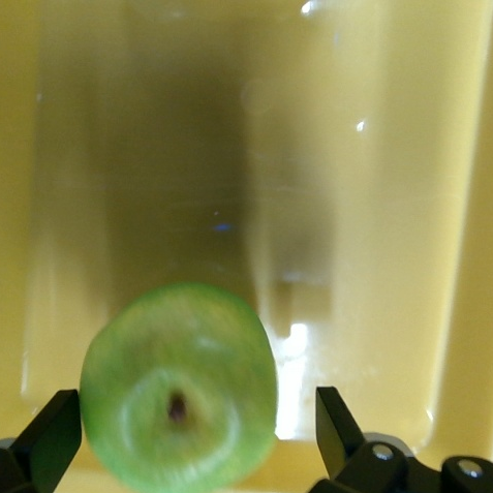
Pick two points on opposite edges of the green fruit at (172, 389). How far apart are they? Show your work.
True size ≈ 6.7 cm
Edges: (81, 389), (276, 389)
Apparent size = 276 − 81 = 195 px
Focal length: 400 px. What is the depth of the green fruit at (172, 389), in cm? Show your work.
Distance = focal length × true size / apparent size = 400 × 6.7 / 195 = 13.7 cm
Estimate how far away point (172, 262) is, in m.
0.196
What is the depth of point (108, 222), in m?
0.195
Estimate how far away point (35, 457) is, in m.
0.114
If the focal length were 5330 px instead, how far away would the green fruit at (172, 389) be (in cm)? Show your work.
Distance = focal length × true size / apparent size = 5330 × 6.7 / 195 = 183.1 cm
